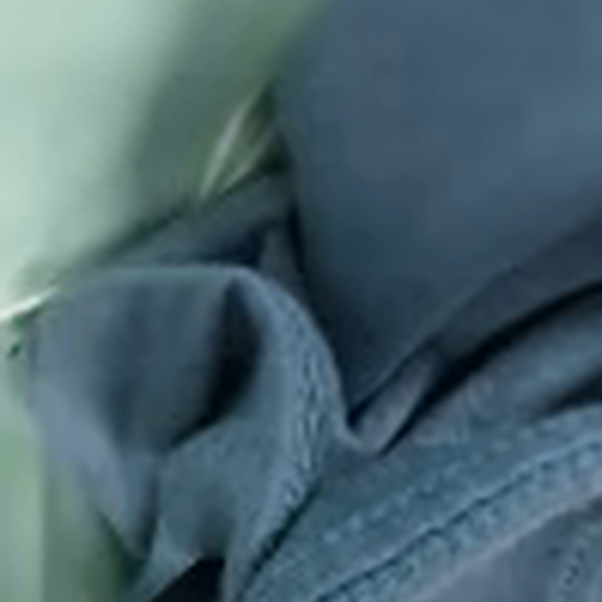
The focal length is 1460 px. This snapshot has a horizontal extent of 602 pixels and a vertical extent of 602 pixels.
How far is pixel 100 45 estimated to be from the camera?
0.167m

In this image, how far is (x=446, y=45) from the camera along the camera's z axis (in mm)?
178

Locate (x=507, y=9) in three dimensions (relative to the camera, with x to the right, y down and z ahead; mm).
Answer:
(25, -35, 177)

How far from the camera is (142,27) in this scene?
0.170m

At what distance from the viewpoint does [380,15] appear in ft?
0.593

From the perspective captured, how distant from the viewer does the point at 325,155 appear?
182 millimetres

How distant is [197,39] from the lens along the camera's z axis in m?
0.177

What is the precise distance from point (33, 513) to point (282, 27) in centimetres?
7.3

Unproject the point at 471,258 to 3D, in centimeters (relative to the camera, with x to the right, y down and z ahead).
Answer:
(2.1, -0.5, 17.8)

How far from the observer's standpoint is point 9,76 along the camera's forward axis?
15.9 cm

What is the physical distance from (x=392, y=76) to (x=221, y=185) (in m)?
0.028

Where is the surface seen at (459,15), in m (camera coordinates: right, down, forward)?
(0.019, -0.034, 0.178)

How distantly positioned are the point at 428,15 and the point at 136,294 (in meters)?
0.049

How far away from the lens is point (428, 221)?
0.178 m

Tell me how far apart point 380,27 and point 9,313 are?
5.7cm

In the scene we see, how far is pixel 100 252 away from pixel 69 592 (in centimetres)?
5.8

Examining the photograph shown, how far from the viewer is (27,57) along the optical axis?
160 mm
